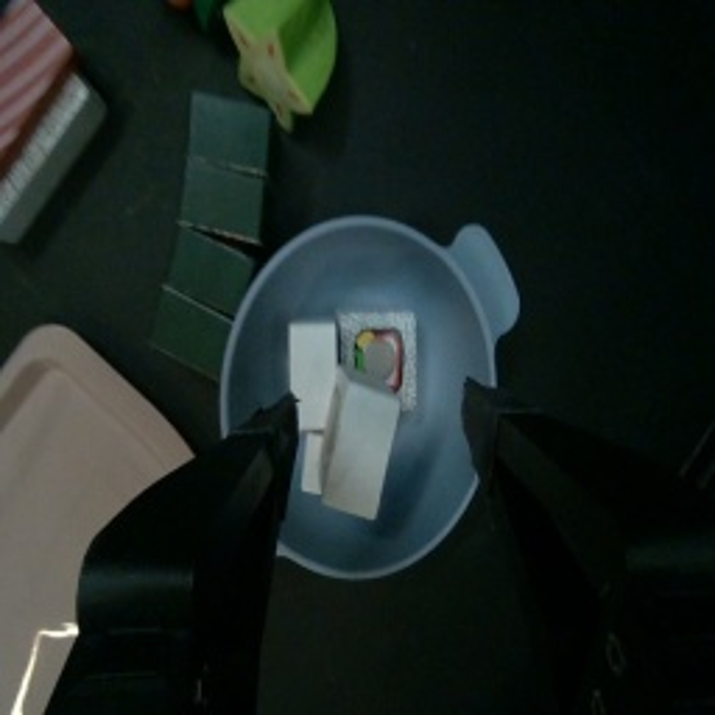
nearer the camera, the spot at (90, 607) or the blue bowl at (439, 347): The spot at (90, 607)
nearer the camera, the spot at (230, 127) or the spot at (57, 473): The spot at (230, 127)
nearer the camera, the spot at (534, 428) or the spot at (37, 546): The spot at (534, 428)
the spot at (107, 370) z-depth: 21.8 centimetres
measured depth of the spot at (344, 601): 24.9 centimetres
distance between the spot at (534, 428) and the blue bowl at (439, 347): 12.2 centimetres
